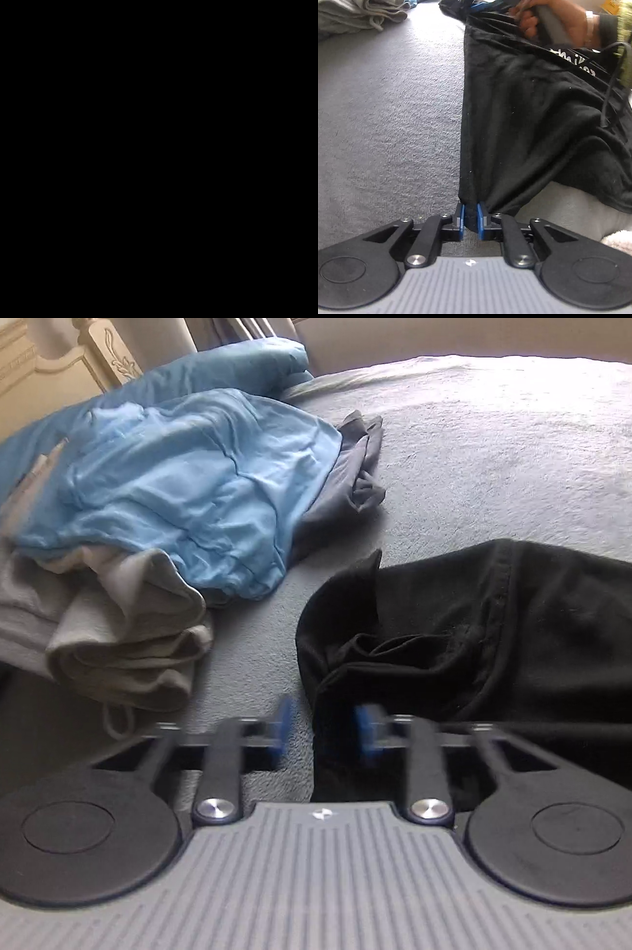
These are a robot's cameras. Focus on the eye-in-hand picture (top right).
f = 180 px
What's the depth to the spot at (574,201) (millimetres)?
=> 185 mm from the camera.
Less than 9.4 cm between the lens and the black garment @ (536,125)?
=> no
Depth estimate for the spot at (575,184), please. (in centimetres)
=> Close to 19.0 cm.
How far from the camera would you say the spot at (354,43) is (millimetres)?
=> Close to 205 mm.
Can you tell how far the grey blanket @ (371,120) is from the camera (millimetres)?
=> 165 mm or so.
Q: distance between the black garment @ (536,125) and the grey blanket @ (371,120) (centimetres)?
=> roughly 18.4 cm
